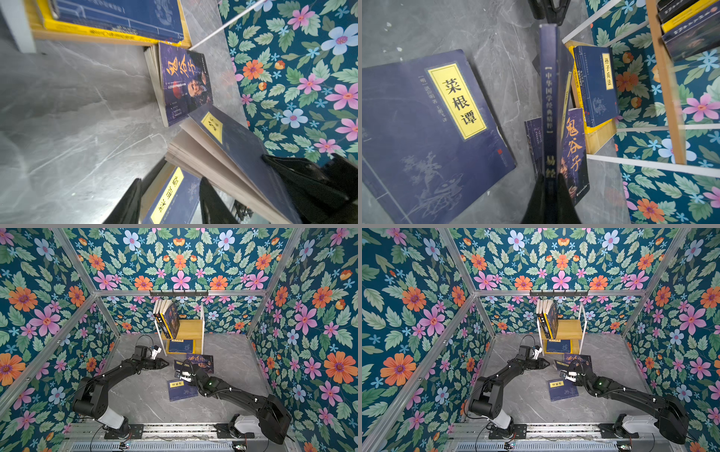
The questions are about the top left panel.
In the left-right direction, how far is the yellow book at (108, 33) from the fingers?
7.6 cm to the left
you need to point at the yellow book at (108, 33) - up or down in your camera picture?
up
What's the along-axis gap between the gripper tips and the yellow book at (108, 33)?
~12.0 cm
